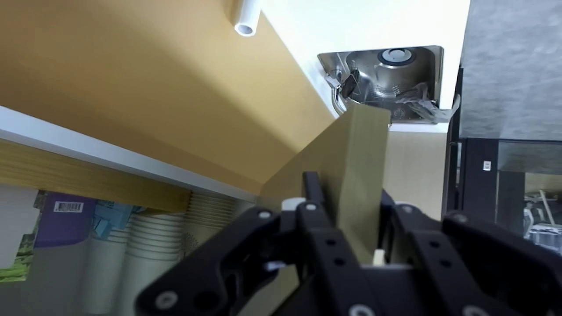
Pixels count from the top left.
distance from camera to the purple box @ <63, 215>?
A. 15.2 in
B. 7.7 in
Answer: A.
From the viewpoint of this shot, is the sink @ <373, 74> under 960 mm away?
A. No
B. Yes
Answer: A.
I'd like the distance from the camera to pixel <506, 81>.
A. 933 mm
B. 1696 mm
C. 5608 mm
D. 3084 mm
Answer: D.
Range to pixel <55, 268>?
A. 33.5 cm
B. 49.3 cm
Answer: B.
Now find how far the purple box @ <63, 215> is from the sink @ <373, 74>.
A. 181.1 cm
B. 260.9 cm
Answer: A.
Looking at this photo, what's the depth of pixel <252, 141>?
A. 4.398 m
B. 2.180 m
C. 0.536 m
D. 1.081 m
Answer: D.
